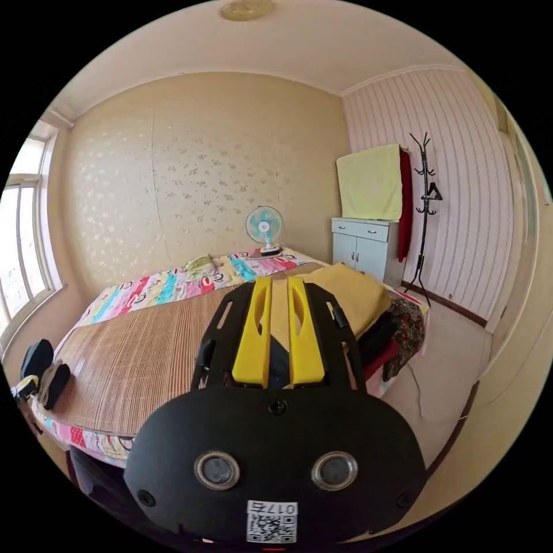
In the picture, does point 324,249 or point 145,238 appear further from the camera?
point 324,249

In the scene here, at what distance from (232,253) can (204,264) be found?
45.3 centimetres

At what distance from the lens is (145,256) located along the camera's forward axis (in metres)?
1.46

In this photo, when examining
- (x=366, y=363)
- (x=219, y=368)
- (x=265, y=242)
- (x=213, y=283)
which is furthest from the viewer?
(x=265, y=242)

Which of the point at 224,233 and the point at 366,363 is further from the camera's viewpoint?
the point at 224,233

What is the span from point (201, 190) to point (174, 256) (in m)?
0.79

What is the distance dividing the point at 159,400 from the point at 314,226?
234.8cm

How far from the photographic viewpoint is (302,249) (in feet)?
7.20

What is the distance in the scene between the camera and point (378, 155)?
1.33 m

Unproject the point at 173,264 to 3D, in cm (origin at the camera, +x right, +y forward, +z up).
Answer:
(-118.0, 161.8, 21.1)

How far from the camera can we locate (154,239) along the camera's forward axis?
4.752 ft

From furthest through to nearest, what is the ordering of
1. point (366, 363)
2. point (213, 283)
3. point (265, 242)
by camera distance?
point (265, 242) → point (213, 283) → point (366, 363)

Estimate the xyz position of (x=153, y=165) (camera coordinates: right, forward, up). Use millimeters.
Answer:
(-1336, 1164, 1268)

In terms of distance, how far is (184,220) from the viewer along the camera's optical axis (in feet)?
5.00

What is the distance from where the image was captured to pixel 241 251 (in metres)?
1.90

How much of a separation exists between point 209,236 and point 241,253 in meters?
0.41

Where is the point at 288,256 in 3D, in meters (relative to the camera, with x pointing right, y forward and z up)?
(0.119, 1.534, 0.250)

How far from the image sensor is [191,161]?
132.5 centimetres

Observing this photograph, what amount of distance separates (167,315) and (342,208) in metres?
2.48

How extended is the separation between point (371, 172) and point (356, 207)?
51.5 centimetres

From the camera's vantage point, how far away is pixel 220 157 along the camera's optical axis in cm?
143.0

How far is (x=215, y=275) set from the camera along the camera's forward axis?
1334 mm

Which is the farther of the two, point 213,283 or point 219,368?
point 213,283
